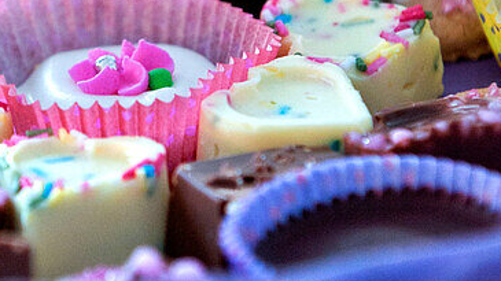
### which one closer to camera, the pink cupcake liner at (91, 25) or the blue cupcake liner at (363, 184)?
Going with the blue cupcake liner.

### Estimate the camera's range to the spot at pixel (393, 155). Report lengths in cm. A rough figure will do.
Approximately 38 centimetres.

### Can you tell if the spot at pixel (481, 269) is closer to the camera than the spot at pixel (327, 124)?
Yes.

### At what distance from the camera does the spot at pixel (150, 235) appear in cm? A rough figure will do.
It's roughly 38 centimetres from the lens.

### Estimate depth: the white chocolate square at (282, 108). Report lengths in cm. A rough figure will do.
Roughly 40 centimetres.

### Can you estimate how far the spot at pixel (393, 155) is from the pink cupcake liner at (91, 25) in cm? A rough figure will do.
Around 7 centimetres.

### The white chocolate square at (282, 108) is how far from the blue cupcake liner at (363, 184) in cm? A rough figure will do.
Approximately 3 centimetres.

